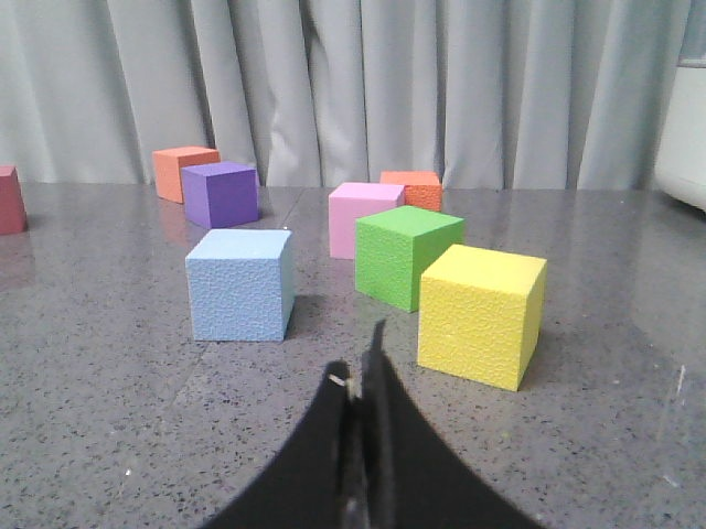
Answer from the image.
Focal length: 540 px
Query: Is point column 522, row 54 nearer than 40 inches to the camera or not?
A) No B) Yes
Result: B) Yes
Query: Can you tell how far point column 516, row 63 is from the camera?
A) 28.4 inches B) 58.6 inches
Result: A) 28.4 inches
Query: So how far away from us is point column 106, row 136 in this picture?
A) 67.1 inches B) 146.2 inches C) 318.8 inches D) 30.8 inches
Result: D) 30.8 inches
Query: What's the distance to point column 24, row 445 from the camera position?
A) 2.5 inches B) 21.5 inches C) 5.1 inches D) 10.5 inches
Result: D) 10.5 inches
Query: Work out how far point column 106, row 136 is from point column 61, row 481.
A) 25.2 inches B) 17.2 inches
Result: A) 25.2 inches
